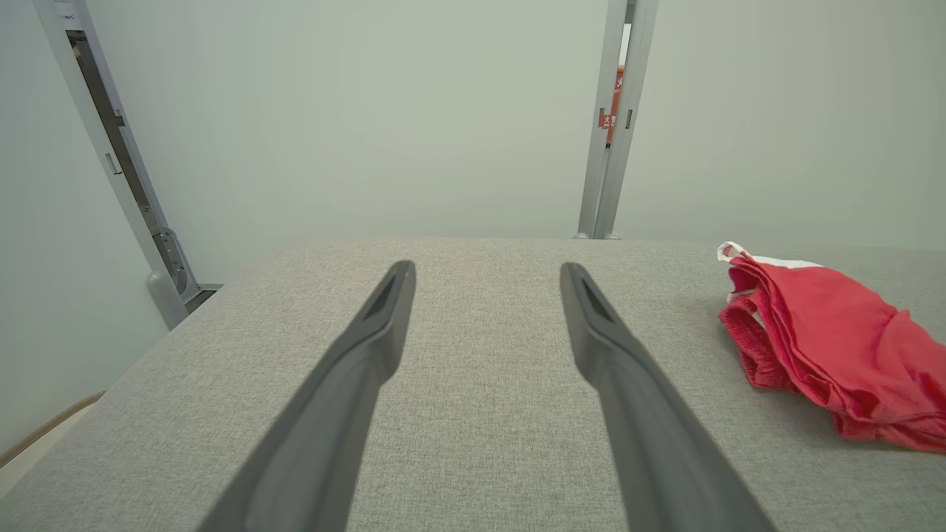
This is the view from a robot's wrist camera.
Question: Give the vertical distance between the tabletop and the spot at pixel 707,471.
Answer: Roughly 16.8 centimetres

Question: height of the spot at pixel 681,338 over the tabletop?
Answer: Roughly 0.0 centimetres

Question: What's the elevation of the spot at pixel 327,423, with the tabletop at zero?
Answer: Roughly 17.1 centimetres

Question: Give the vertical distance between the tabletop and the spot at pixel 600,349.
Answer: Roughly 16.5 centimetres

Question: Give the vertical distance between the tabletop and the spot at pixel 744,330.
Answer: Roughly 2.1 centimetres

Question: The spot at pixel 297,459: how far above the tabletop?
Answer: Roughly 17.2 centimetres

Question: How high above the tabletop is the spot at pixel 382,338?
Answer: Roughly 17.0 centimetres

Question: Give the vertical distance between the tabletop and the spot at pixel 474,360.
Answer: Roughly 0.0 centimetres

